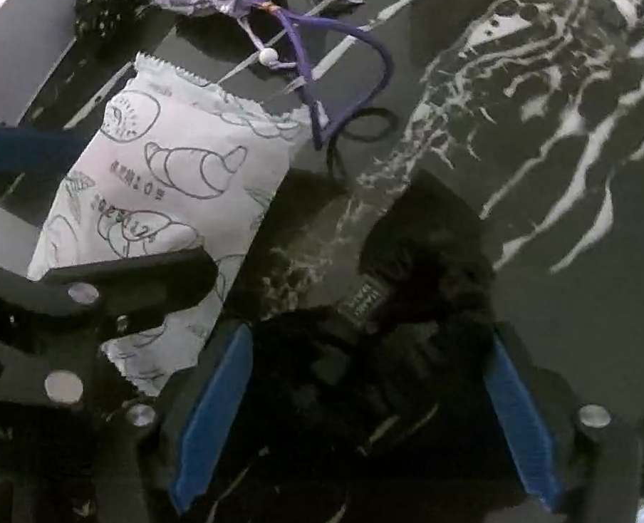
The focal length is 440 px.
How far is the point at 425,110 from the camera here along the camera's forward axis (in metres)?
0.15

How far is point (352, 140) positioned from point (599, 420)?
12.3cm

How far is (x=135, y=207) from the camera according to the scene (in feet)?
0.41

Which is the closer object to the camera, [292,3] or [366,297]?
[366,297]

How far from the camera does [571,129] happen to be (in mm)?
139

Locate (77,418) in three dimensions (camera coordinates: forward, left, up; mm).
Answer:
(66, 44, -29)

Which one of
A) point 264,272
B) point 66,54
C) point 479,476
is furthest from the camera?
point 66,54

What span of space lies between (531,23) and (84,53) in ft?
0.78

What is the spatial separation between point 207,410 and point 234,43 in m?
0.16

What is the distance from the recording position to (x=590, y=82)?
0.466 ft

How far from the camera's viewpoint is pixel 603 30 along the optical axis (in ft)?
0.48

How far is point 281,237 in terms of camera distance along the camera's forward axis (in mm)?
151

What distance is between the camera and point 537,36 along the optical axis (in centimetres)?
15.3

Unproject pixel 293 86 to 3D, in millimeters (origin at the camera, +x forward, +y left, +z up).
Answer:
(167, 13, 70)

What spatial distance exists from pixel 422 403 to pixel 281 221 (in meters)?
0.08

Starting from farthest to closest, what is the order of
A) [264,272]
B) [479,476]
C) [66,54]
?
[66,54]
[264,272]
[479,476]

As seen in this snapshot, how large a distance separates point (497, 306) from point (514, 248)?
0.02 meters

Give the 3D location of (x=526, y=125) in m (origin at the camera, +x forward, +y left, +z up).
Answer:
(0.143, -0.075, 0.049)

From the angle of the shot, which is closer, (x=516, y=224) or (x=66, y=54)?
(x=516, y=224)

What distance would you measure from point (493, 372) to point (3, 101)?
10.38 inches

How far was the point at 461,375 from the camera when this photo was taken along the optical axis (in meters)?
0.13

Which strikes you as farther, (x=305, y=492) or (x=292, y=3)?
(x=292, y=3)

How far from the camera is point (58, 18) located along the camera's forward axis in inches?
7.64
